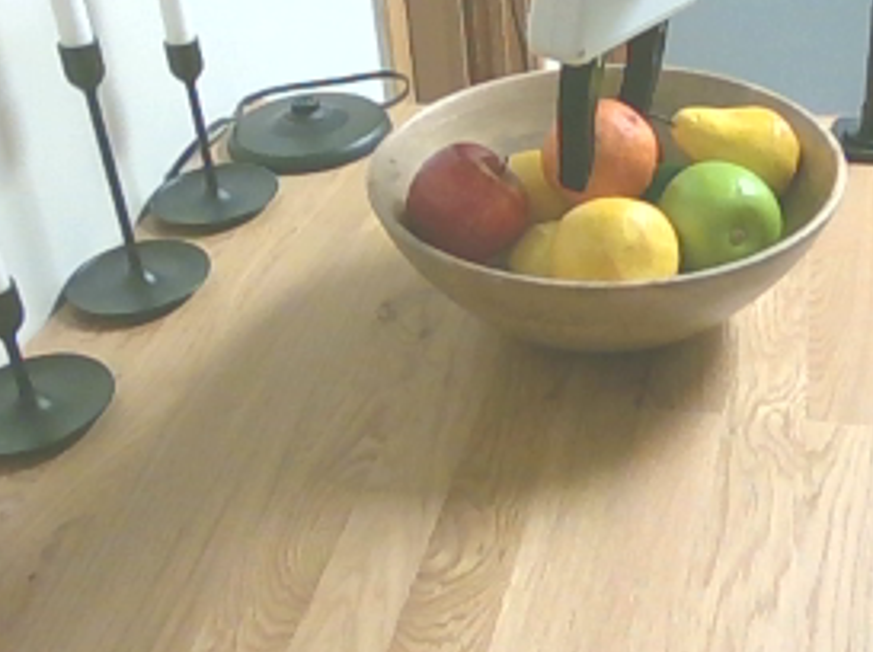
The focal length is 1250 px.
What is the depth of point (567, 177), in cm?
80.7
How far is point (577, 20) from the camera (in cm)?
70.6
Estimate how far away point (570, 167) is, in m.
0.802
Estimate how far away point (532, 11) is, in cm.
71.8
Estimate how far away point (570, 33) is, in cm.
71.0
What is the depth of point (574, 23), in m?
0.707
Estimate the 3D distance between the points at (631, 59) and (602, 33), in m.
0.120
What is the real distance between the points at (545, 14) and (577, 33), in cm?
2.2
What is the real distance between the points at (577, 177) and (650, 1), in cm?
12.0
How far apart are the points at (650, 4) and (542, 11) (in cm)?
10.6
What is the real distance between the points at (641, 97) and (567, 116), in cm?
9.7
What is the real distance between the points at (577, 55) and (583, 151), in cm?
8.8
